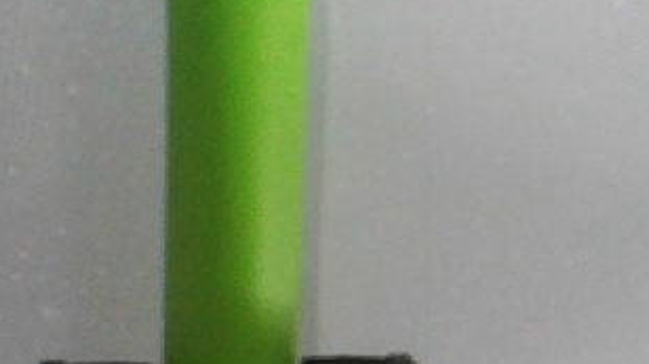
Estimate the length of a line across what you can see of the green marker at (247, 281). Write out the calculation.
True size ≈ 1.4 cm
Endpoints: (165, 281), (300, 282)
Size in the image = √((300 - 165)² + (282 - 281)²) = 135 px
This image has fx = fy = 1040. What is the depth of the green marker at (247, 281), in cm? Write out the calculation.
Distance from the camera = focal length × true size / size in the image = 1040 × 1.4 / 135 = 10.8 cm
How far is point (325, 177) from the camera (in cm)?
13.8
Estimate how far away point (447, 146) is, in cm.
13.8
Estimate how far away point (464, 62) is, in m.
0.136
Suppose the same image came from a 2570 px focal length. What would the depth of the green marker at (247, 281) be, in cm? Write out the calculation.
Distance from the camera = focal length × true size / size in the image = 2570 × 1.4 / 135 = 26.7 cm
